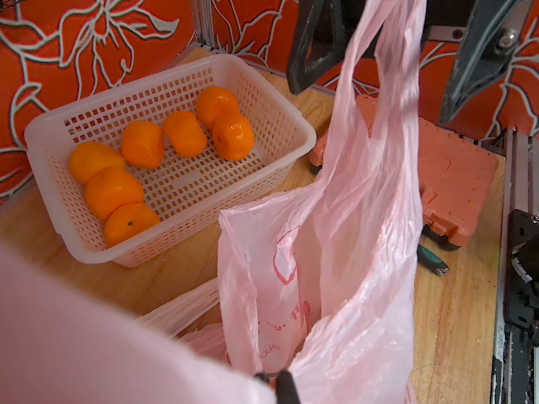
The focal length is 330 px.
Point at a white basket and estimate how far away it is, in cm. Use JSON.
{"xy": [191, 188], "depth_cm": 53.4}
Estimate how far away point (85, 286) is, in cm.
43.8
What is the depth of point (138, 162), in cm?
50.9
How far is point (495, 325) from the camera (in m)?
0.44
